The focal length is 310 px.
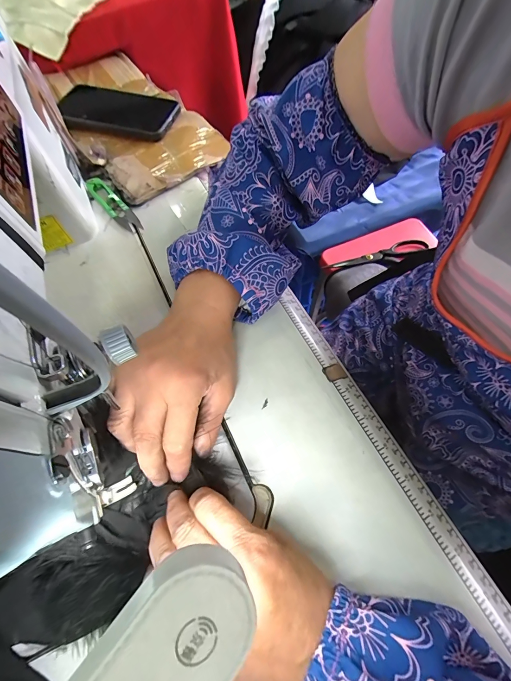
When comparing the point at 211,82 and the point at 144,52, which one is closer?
the point at 144,52

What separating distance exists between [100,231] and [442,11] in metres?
0.33

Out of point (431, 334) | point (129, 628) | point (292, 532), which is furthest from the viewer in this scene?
point (431, 334)

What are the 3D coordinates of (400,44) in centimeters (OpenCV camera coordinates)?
(8.8, -18.0, 19.0)

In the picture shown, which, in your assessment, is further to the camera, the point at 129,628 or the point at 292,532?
the point at 292,532

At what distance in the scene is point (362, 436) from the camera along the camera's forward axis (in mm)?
241

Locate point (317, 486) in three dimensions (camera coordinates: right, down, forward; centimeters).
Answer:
(4.5, 10.6, 22.7)

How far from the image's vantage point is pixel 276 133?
0.899 ft

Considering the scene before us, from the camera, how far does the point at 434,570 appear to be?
0.20 metres

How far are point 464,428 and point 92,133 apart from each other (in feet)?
1.93

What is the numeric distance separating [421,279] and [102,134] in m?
0.48

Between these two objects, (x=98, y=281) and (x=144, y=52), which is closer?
(x=98, y=281)

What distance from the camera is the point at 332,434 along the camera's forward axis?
0.790 ft

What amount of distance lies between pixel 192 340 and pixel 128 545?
13.4 centimetres

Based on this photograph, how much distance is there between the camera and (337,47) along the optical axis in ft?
0.78

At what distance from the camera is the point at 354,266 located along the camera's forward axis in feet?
2.17

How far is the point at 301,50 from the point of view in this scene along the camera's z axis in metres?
0.76

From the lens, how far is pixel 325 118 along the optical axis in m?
0.25

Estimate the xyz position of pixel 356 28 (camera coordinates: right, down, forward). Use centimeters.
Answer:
(7.4, -22.8, 22.9)

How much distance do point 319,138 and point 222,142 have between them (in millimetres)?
214

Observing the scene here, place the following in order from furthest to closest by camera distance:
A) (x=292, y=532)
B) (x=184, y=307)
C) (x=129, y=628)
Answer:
1. (x=184, y=307)
2. (x=292, y=532)
3. (x=129, y=628)

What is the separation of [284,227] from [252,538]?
257 mm

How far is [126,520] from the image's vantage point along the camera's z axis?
0.699 ft
